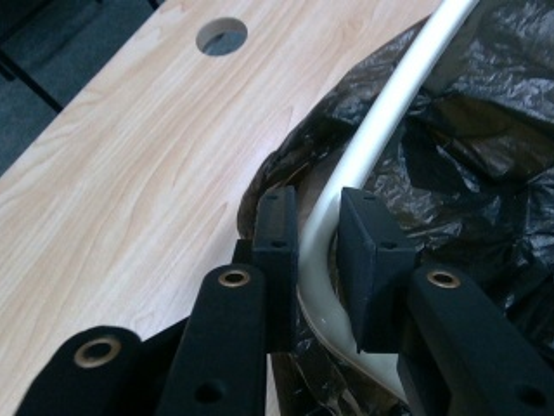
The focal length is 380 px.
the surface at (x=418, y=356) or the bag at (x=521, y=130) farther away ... bag at (x=521, y=130)
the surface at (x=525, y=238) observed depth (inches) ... 4.7
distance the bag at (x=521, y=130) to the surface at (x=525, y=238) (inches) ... 1.4
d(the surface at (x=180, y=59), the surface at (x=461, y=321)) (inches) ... 13.8
